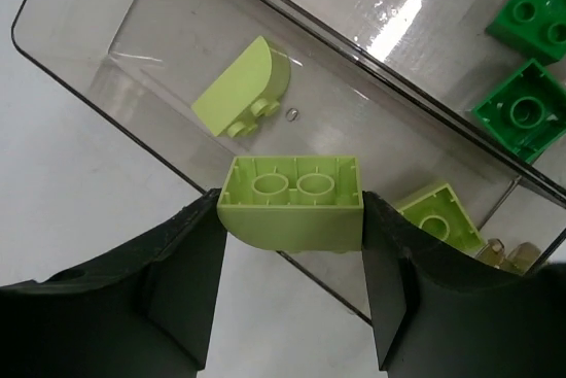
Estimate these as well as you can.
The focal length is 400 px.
If some code reports x(the green cube at column 282, row 203) > x(the green brick at column 555, row 4) for this photo, which way across the image, left or right, does its x-axis run?
1. right
2. left

2

If a flashlight at the green cube at column 282, row 203 were aimed straight at the green brick at column 555, row 4, which way across the photo would its beam point, right or left?
1. right
2. left

1

For a loop over y counting down from height-1 in top-left-origin pixel coordinates, which is reached first, the green cube at column 282, row 203 or the green brick at column 555, row 4?
1. the green brick
2. the green cube

2

